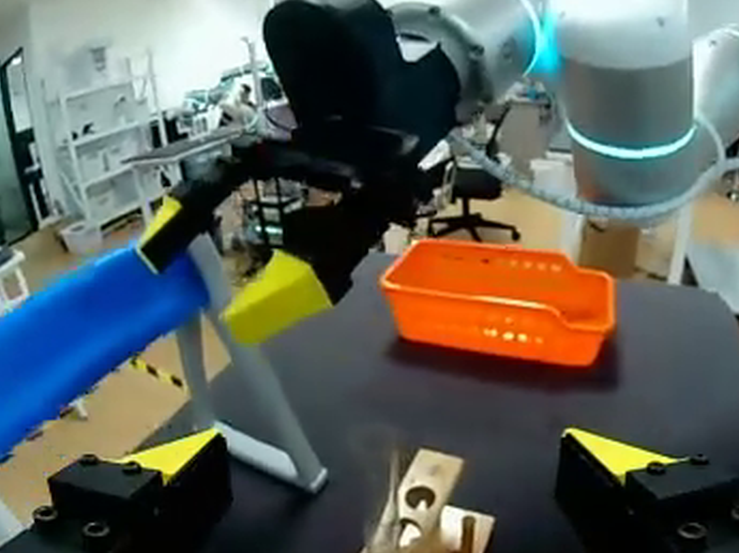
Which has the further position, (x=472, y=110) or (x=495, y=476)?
(x=495, y=476)

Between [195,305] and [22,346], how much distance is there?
13.7cm

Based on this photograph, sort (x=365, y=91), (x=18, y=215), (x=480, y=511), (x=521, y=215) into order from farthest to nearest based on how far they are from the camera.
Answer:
(x=18, y=215) → (x=521, y=215) → (x=480, y=511) → (x=365, y=91)

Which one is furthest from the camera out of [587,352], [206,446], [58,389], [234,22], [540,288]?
[234,22]

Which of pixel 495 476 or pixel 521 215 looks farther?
pixel 521 215

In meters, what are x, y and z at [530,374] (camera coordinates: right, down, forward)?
(0.192, 0.118, 0.515)

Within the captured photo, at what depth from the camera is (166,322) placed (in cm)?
29.8

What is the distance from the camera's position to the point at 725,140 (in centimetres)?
27.5

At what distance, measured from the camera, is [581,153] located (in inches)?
11.59

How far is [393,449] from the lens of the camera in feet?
1.447

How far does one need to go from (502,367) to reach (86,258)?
12.854 feet

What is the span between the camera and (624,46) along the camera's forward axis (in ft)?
0.690

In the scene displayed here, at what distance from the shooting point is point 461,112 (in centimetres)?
26.3

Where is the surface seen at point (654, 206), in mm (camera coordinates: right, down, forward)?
(204, -49, 278)

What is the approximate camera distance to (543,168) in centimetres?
345.0

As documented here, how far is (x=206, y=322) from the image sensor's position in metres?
2.268

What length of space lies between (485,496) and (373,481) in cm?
10.7

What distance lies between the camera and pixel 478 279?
66.8 cm

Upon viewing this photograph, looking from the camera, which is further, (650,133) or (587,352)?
(587,352)

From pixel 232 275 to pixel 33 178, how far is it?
3.797 m

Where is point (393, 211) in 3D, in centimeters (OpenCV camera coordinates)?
(1.0, -2.8, 19.5)

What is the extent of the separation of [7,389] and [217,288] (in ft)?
0.577

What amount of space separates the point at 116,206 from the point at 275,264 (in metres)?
4.694
